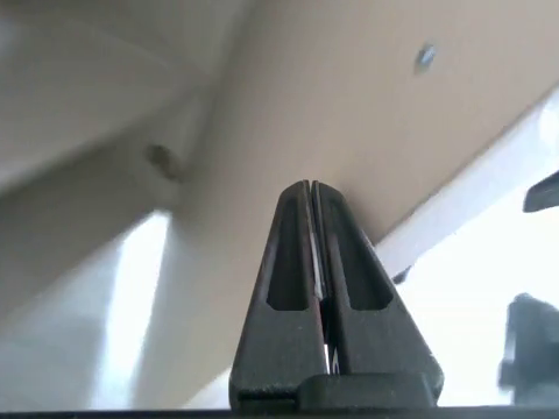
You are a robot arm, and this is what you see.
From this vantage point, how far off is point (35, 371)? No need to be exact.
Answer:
Point (35, 371) appears at a camera distance of 58 centimeters.
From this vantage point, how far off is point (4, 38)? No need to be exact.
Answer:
Point (4, 38) appears at a camera distance of 40 centimeters.
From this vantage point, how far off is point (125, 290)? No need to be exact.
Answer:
Point (125, 290) appears at a camera distance of 73 centimeters.
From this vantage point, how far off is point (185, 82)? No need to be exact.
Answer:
Point (185, 82) appears at a camera distance of 51 centimeters.
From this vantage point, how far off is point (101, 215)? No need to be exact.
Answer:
Point (101, 215) appears at a camera distance of 64 centimeters.
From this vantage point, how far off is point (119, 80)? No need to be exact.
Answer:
Point (119, 80) appears at a camera distance of 45 centimeters.
